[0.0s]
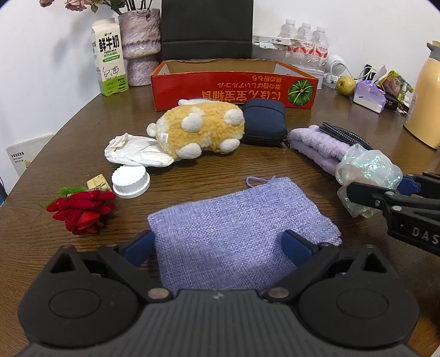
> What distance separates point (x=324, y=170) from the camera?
Roughly 21.5 cm
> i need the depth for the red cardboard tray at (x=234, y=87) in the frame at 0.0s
Roughly 34.4 cm
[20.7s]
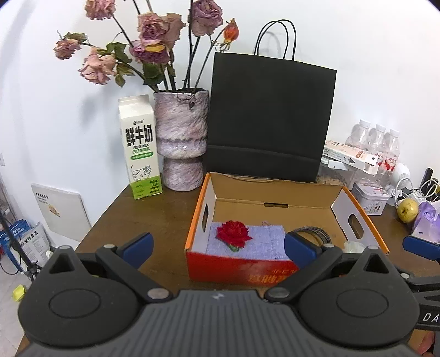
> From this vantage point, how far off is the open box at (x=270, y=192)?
Roughly 45.4 cm
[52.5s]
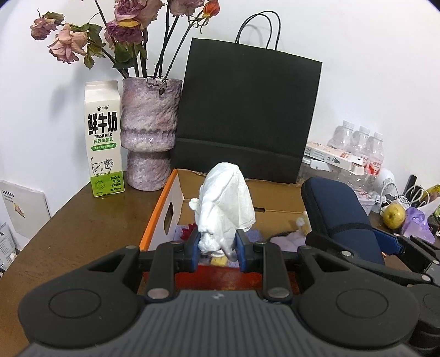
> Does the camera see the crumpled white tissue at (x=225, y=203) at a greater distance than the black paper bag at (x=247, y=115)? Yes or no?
No
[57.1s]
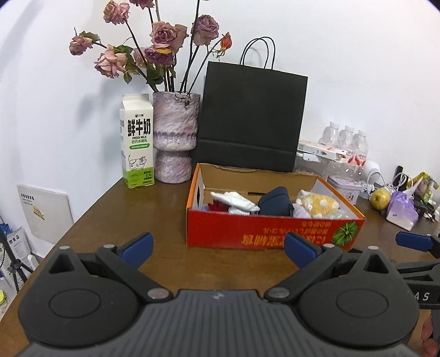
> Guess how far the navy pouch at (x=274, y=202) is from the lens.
Roughly 38.5 cm
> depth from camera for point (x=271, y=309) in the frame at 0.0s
Roughly 5.1 cm
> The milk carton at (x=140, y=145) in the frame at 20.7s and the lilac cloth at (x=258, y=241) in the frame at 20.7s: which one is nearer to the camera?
The lilac cloth
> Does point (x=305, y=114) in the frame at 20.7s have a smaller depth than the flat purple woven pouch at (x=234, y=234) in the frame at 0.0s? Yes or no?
No
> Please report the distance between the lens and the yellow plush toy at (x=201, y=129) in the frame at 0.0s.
Roughly 20.1 cm
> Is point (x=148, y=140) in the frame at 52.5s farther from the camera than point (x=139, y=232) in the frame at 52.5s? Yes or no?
Yes
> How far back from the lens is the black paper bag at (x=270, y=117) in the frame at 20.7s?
Roughly 39.4 cm
